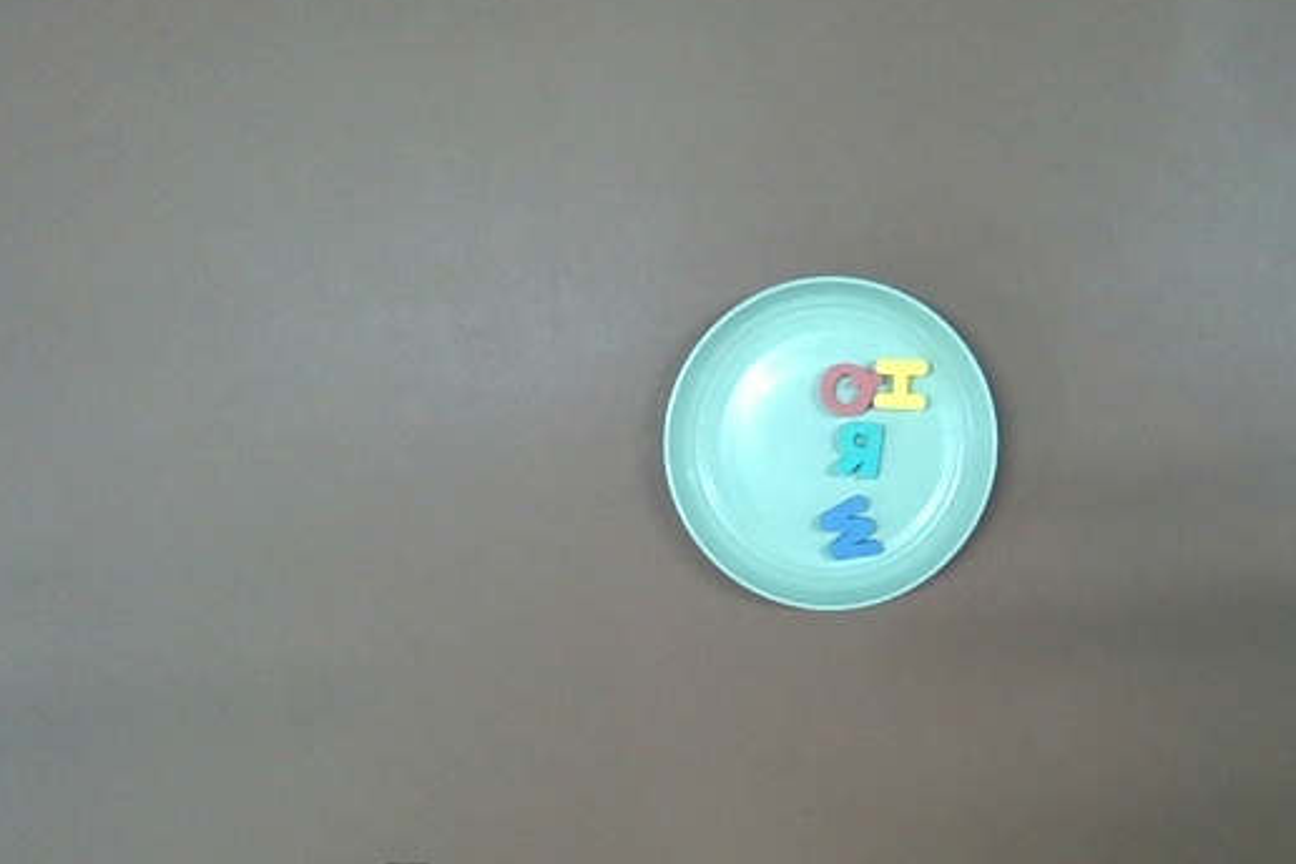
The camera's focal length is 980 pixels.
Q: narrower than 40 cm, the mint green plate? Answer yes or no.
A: yes
